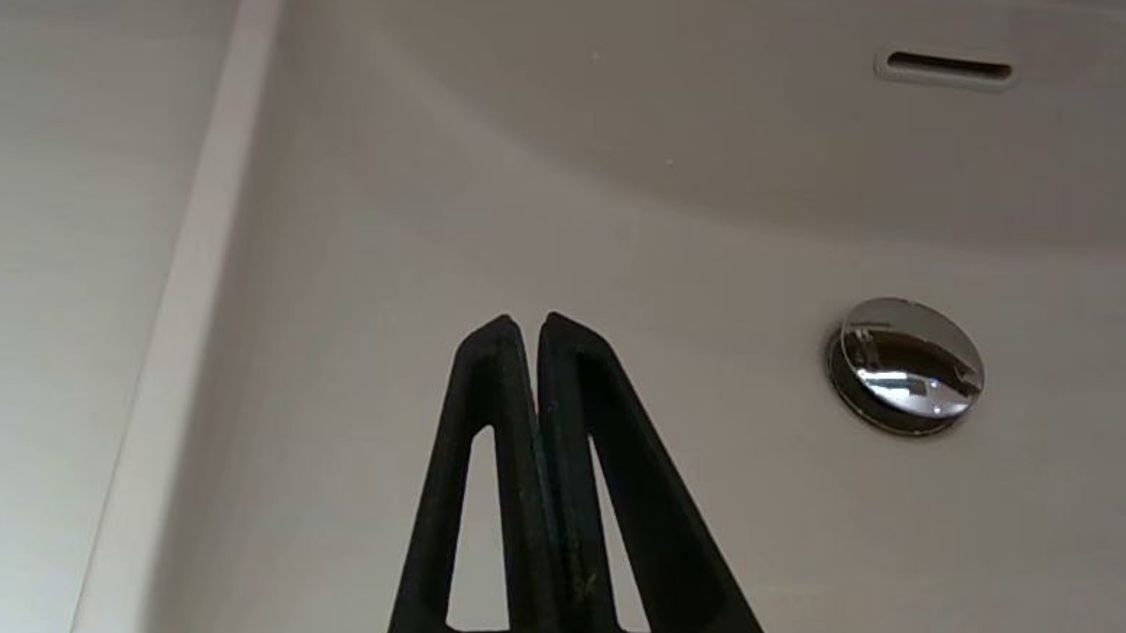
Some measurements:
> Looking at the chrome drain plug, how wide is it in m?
0.068 metres
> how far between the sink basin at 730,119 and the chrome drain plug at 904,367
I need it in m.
0.140 metres
